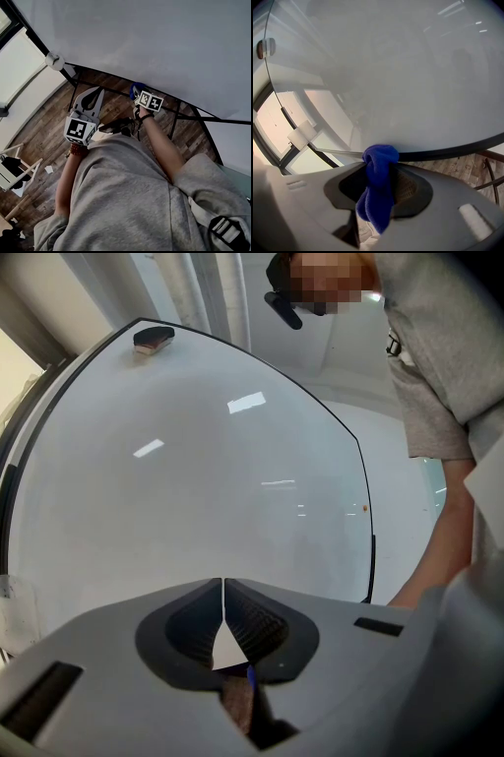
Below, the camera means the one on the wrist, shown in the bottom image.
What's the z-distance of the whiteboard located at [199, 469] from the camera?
0.230 m
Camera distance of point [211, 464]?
0.244 m
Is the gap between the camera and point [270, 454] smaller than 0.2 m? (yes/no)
No
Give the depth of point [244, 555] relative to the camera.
0.252 m
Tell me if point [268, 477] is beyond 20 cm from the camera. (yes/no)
Yes
